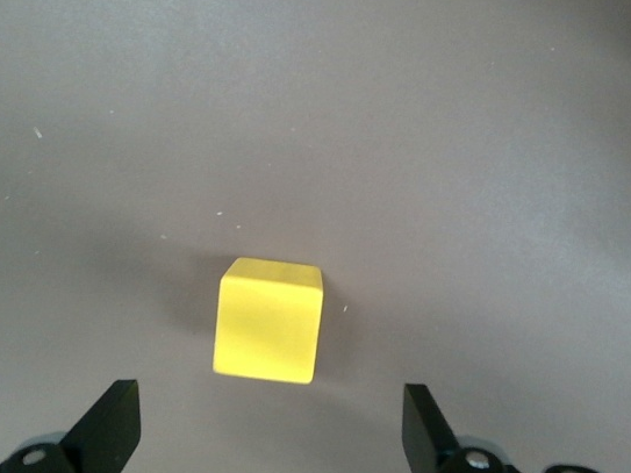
Order the block near <267, 319> and the spot at <451, 184> by distance to the camera: which is closest? Answer: the block near <267, 319>
Measure the straight-line distance from the block near <267, 319> to the spot at <200, 193>. Give it in cm. Answer: 8.5 cm
What's the depth of the spot at <138, 216> in this frame? Give it in cm. Answer: 25.3 cm
How far is the spot at <55, 66> from me, looking through this camera? Give it in cm. Answer: 23.9 cm
If you measured straight from the spot at <21, 355> to the spot at <40, 350> with a ruler, what would you get? Give it in cm. Answer: 1.2 cm
